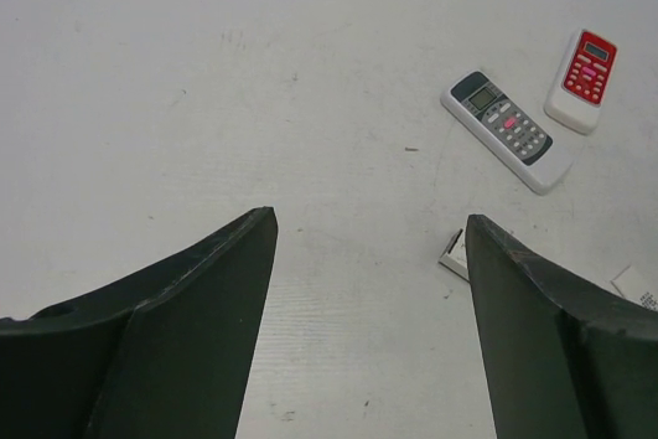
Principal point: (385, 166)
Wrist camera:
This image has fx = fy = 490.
What is the 3D position of the white remote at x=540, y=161 relative to the camera, given as x, y, z in centimetres with axes x right, y up, z backward?
Answer:
(14.0, 0.5, -43.8)
